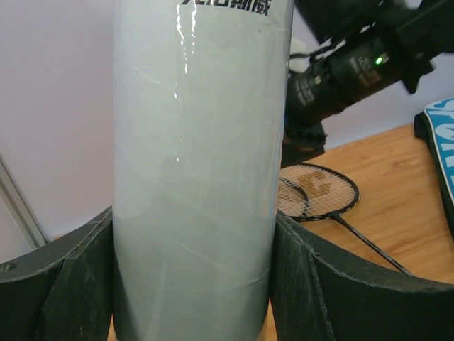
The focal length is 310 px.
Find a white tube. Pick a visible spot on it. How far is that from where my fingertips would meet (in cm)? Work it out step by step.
Where the fingertips would meet: at (194, 209), depth ~ 14.9 cm
White tube: at (201, 53), depth ~ 8.2 cm
Forward = object depth - fingertip depth = 8.2 - 14.9 = -6.7 cm
Right of the fingertips ~ 0.2 cm
Down from the fingertips ~ -5.0 cm
Straight-line distance = sqrt(forward**2 + right**2 + down**2) = sqrt((-6.7)**2 + 0.2**2 + (-5.0)**2) = 8.4 cm
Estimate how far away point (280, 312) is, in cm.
11.5
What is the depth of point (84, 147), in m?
0.658
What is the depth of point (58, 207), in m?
0.696
